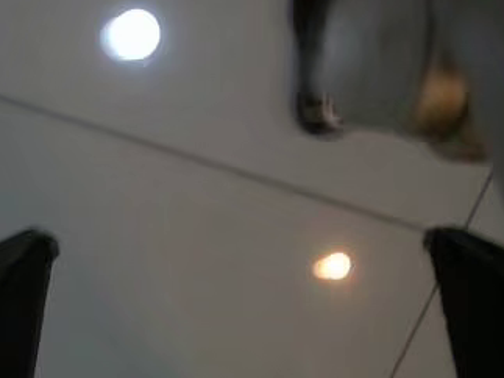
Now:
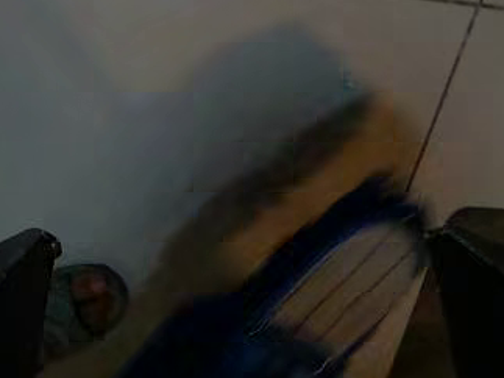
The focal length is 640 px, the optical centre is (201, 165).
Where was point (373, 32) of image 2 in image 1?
[332, 237]
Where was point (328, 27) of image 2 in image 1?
[293, 226]
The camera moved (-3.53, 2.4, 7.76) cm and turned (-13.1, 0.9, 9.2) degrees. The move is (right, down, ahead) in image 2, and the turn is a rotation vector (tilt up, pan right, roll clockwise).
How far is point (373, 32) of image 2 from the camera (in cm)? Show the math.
Match in image 1: (332, 237)
Lens distortion: small
Corrected for the turn = (332, 237) rotated by (13.1, -0.9, -9.2) degrees = (320, 69)
Shift in x = 320 - 373 = -53 px
Pixels from centre = 320 - 201 = 119 px
Depth = (focal length * move right - pixels from centre * move ahead) / shift = (640 * (-3.53) - 119 * 7.76) / (-53) = (-2259.2 - 923.44) / (-53) = -3182.64 / (-53) = 60.0 cm
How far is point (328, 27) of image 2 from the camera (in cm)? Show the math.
Match in image 1: (293, 226)
Lens distortion: small
Corrected for the turn = (293, 226) rotated by (13.1, -0.9, -9.2) degrees = (280, 65)
Shift in x = 280 - 328 = -48 px
Pixels from centre = 280 - 201 = 79 px
Depth = (focal length * move right - pixels from centre * move ahead) / shift = (640 * (-3.53) - 79 * 7.76) / (-48) = (-2259.2 - 613.04) / (-48) = -2872.24 / (-48) = 59.8 cm
